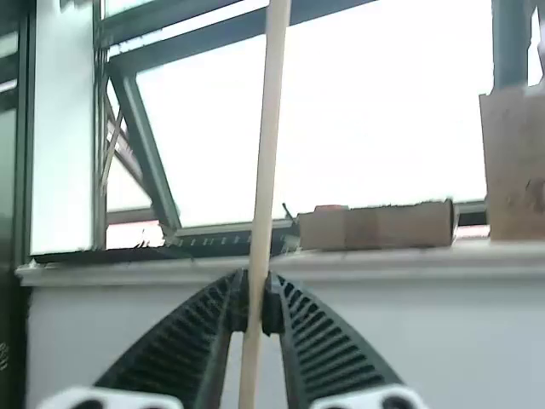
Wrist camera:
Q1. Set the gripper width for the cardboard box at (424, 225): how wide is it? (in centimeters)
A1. Around 4.7 cm, I'd say.

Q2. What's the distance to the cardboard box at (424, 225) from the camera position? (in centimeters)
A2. Somewhere near 43.1 cm.

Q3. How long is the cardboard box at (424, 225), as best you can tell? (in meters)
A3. It's 0.176 m long.

